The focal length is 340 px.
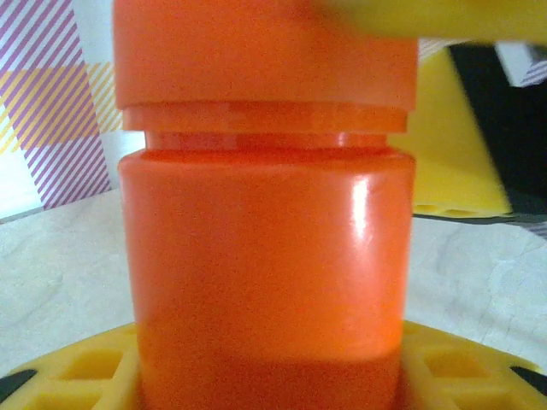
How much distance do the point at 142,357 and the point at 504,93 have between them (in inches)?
4.99

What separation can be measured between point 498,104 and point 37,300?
391 millimetres

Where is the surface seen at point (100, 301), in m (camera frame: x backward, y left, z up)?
(-0.331, 0.167, -0.095)

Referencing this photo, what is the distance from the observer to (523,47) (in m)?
0.51

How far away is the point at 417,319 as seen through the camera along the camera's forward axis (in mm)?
359

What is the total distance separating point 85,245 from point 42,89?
181 millimetres

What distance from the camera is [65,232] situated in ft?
1.30

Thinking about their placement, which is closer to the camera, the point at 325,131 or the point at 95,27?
the point at 325,131

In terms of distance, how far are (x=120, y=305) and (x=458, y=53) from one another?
34.0 centimetres

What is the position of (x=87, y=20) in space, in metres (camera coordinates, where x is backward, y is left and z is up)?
(-0.365, 0.199, 0.205)

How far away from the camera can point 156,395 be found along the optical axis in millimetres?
61

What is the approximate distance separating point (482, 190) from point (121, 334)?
10.7 centimetres

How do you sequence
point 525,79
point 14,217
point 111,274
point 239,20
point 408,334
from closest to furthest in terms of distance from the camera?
point 239,20 < point 408,334 < point 111,274 < point 14,217 < point 525,79

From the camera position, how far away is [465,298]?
391 mm

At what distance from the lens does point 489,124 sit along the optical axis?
0.10 m

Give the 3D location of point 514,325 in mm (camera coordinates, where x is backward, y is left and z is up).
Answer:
(-369, -274, -132)

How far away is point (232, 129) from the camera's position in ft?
0.16

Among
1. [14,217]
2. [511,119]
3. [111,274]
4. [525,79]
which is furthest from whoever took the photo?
[525,79]

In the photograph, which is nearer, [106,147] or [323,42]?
[323,42]

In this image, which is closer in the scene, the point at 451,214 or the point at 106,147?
the point at 451,214

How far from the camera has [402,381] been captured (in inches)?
2.46

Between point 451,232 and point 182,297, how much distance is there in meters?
0.52

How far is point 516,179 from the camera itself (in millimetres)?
101
